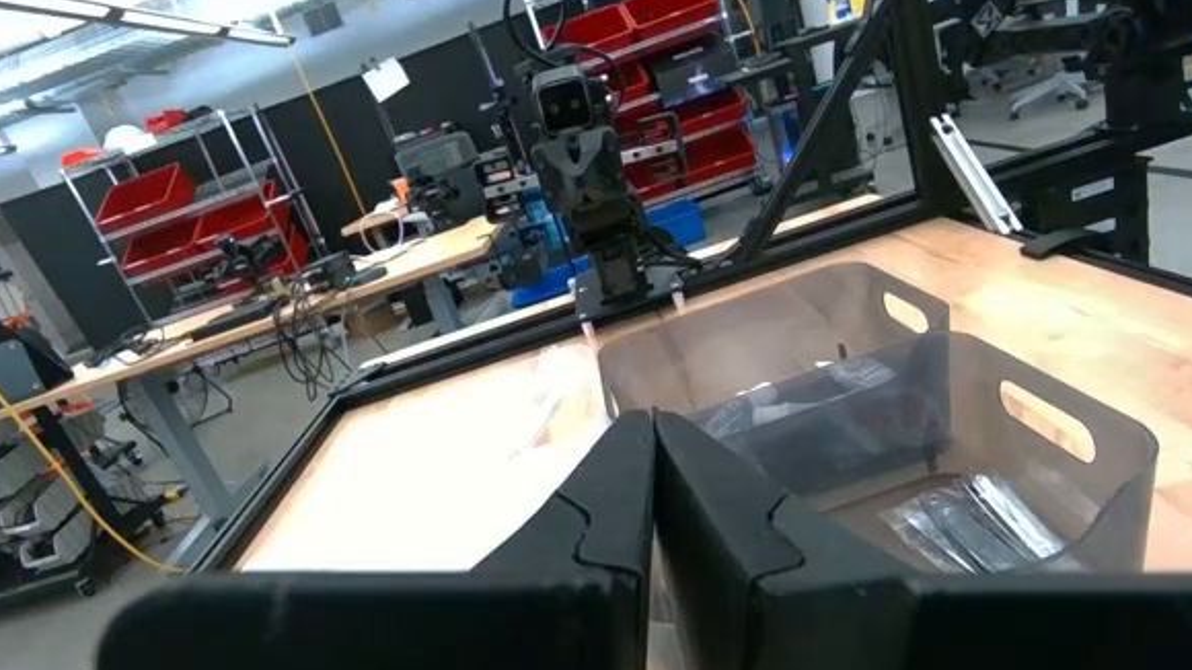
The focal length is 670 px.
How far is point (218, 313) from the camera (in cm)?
241.1
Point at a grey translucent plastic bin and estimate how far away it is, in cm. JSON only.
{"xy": [749, 342], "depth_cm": 47.6}
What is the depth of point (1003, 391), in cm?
30.0
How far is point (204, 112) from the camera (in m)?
4.189
